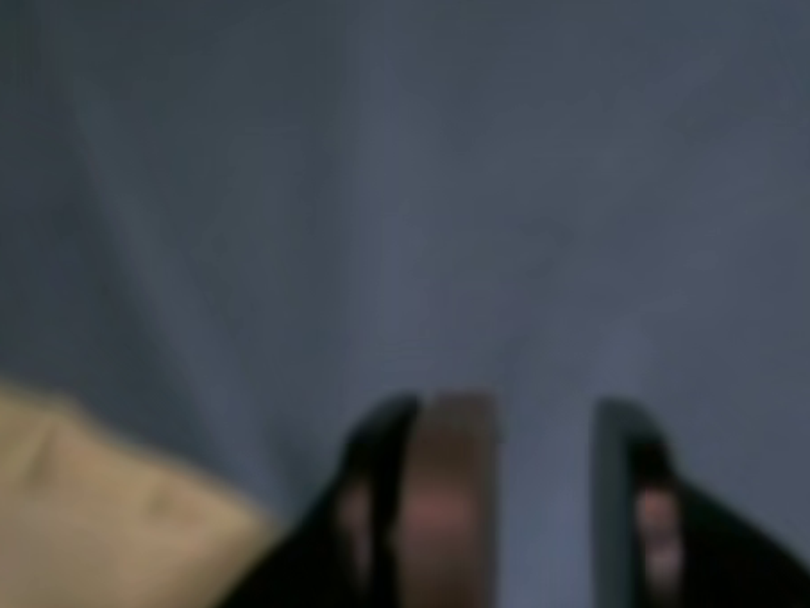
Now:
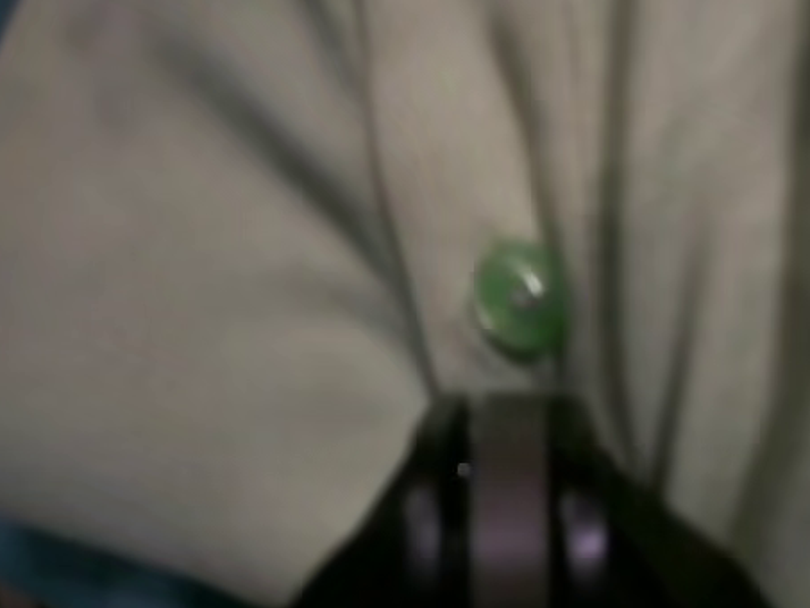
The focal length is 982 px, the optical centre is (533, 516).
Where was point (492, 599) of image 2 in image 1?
moved
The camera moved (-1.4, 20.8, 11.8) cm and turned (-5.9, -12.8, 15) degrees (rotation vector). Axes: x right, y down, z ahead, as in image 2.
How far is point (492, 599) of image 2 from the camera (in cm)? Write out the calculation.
Same point in image 1: it moved, so can't triangulate
Depth by eye ≈ 8.9 cm
